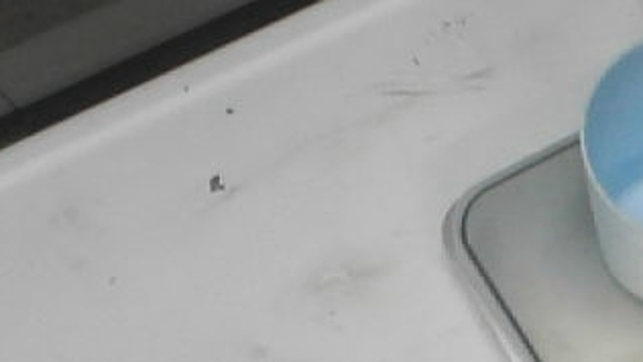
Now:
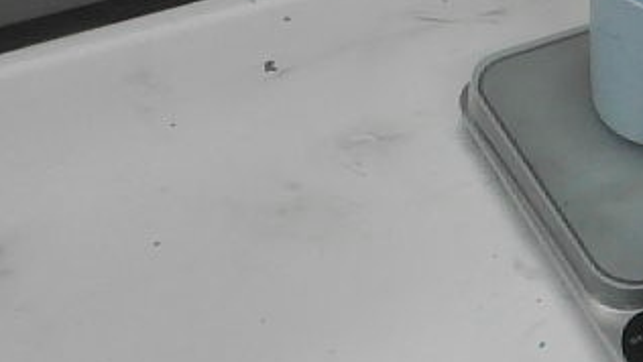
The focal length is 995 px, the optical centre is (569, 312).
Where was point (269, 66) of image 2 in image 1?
[216, 182]
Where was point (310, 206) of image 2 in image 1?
out of view
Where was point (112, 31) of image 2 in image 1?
[29, 151]
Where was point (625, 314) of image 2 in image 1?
out of view
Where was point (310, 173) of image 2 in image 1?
[277, 333]
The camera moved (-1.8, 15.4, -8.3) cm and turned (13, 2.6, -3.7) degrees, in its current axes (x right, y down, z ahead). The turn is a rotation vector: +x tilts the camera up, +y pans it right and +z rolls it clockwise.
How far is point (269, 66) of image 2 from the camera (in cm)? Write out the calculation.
Match in image 1: (216, 182)
Lens distortion: small
With the camera's turn undone = (216, 182) rotated by (-13, -2.6, 3.7) degrees = (169, 384)
Shift in y = 384 - 66 = 318 px
Pixels from centre = 384 - 312 = 72 px
Depth = (focal length · move down - pixels from centre · move ahead) / shift = (995 · 15.4 - 72 · (-8.3)) / 318 = (15323 - (-597.6)) / 318 = 15920.6 / 318 = 50.1 cm
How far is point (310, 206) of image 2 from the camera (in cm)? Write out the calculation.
Match in image 1: out of view, so can't triangulate
Depth ≈ 45.8 cm
